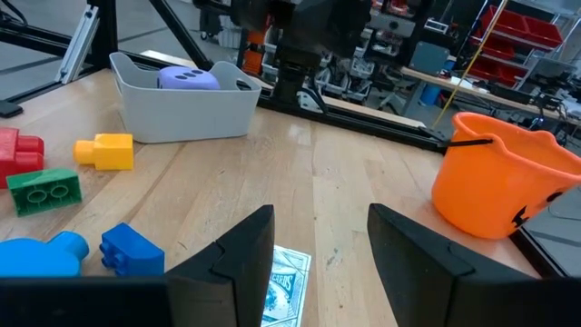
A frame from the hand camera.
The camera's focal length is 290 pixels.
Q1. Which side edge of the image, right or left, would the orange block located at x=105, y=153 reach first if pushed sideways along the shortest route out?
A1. Left.

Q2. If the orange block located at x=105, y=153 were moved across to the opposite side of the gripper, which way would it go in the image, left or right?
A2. Right.

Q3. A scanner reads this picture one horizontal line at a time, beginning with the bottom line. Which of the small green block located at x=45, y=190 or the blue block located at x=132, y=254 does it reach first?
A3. The blue block.

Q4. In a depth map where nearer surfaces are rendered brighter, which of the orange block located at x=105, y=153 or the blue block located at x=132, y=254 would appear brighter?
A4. The blue block.

